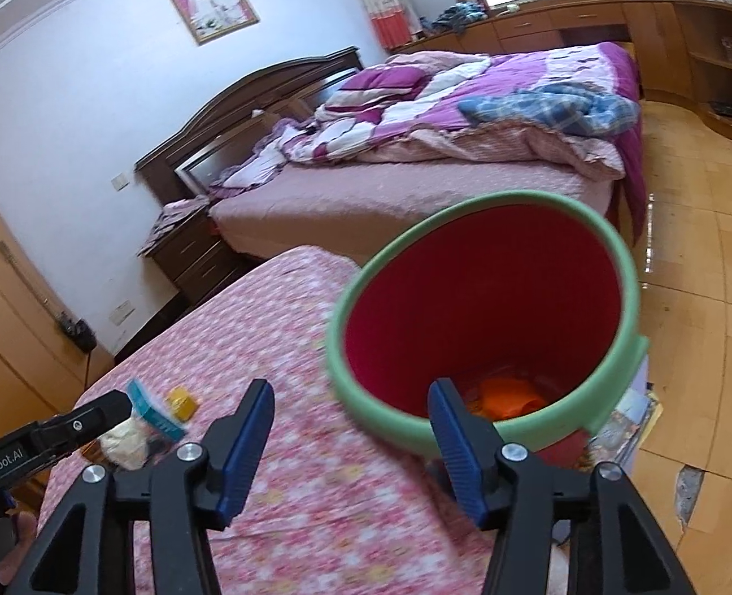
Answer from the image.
What is the distance between the point at (540,221) and the point at (183,207), measured point to point in meters? approx. 1.98 meters
distance the point at (156,34) and the point at (295,113)
I need it in meters. approx. 1.25 meters
Could you work out the distance between the point at (630,181) and the point at (288,187) in meters? approx. 1.21 meters
If I'm looking through this camera, how far away is the point at (540,221) in meters? approx. 0.28 meters
How far into the scene is the point at (288,187), counting from the camera in meters? approx. 1.35 meters
Which is farther out, the point at (295,113) or the point at (183,207)? the point at (295,113)
For this image, determine the depth of the point at (137,358). I need it in meters. approx. 0.48 meters
